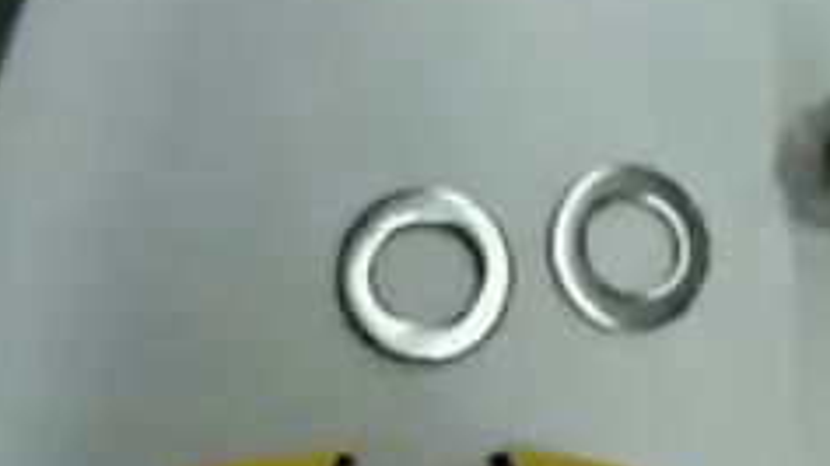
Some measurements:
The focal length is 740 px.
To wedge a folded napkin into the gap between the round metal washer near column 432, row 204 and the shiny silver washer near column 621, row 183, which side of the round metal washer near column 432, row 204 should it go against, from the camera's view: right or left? Right
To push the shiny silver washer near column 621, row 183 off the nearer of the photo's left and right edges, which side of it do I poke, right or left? Left
